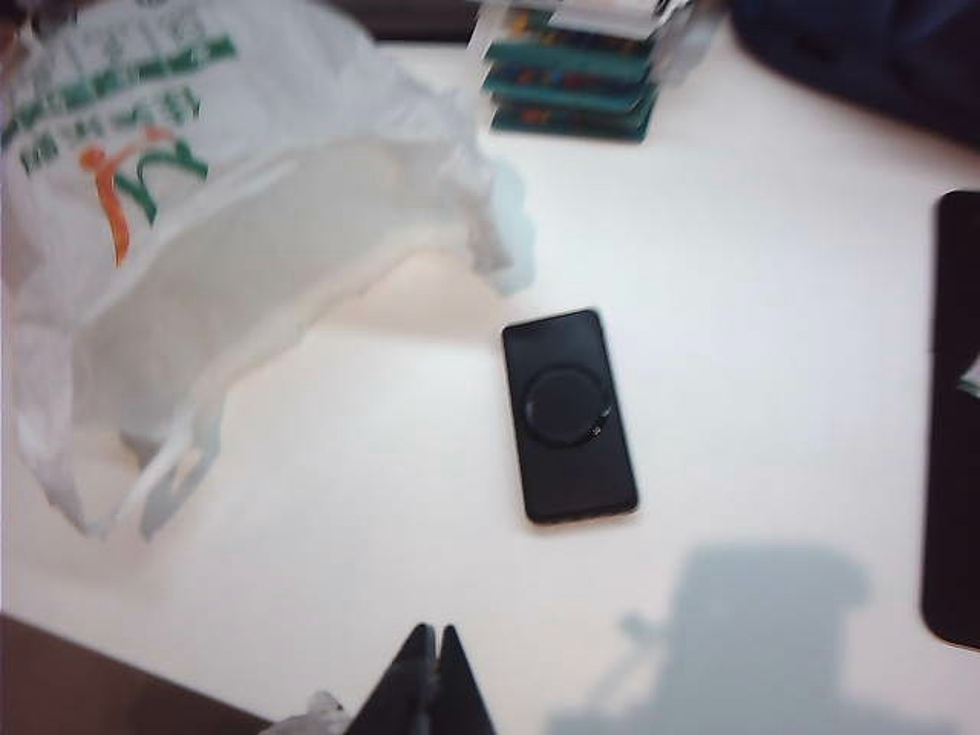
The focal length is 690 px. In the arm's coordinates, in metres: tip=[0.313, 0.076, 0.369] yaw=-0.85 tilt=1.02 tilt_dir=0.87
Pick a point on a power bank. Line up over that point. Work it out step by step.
Power bank: pixel (567, 415)
Where the gripper would land: (626, 694)
Gap right in the picture: about -0.026 m
Gap up in the picture: about 0.158 m
Picture right, in the arm's axes = (cos(yaw), sin(yaw)) = (cos(-0.85), sin(-0.85)) = (0.660, -0.751)
Picture up, in the arm's axes = (-sin(yaw), cos(yaw)) = (0.751, 0.660)
Move = gap right * picture right + gap up * picture up = -0.026 * (0.660, -0.751) + 0.158 * (0.751, 0.660) = (0.101, 0.124) m
Goal = tip + move = (0.313, 0.076) + (0.101, 0.124) = (0.414, 0.200) m
Length of the move = sqrt(0.101^2 + 0.124^2) = 0.160 m
Already lined up (within 0.02 m)? 0.160 >= 0.02, so no
